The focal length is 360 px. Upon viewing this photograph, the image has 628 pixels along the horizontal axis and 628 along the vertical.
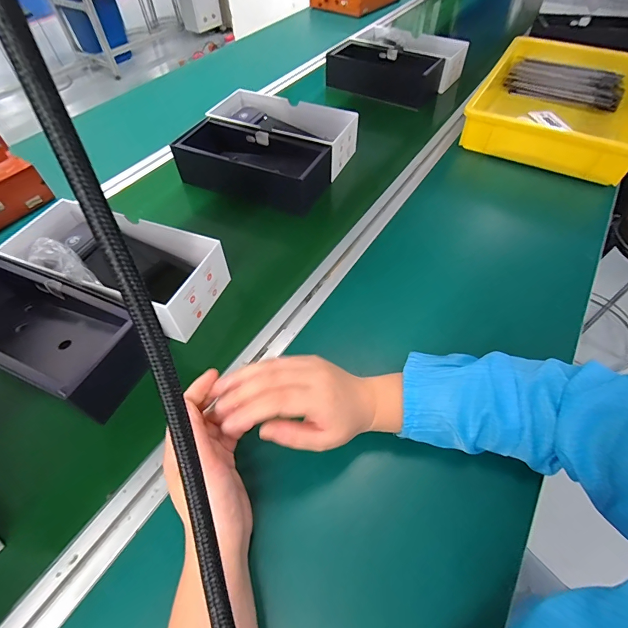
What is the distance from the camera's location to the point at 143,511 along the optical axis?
0.33 meters

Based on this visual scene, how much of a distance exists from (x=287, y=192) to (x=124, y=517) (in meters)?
0.47

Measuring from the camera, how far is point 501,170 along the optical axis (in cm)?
64.7

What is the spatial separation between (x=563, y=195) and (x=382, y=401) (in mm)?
533

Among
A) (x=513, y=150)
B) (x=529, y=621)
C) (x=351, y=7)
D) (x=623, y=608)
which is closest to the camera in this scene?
(x=623, y=608)

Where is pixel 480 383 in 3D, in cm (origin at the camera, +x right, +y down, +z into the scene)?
(15.5, 6.6, 33.3)

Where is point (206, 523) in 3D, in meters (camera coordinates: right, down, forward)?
(-0.026, 0.051, 0.087)

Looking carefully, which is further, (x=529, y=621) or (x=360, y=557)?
(x=360, y=557)

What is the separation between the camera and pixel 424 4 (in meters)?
1.35

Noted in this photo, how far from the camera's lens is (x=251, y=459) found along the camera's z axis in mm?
351

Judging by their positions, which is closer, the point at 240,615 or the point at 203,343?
the point at 240,615

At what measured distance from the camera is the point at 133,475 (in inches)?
13.93

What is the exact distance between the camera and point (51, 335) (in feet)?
1.39

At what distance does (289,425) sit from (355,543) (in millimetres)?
134

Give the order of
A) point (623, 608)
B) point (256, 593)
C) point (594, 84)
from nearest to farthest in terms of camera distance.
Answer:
point (623, 608) → point (256, 593) → point (594, 84)

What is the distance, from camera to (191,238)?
465 mm

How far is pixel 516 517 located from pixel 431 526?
0.282 ft

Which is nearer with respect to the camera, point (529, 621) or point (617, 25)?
point (529, 621)

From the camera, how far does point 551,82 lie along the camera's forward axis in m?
0.78

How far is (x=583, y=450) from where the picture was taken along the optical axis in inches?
11.71

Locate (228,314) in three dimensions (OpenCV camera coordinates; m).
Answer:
(-0.121, 0.000, 0.504)

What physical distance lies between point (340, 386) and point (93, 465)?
0.941 feet

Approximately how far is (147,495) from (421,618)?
0.861 ft
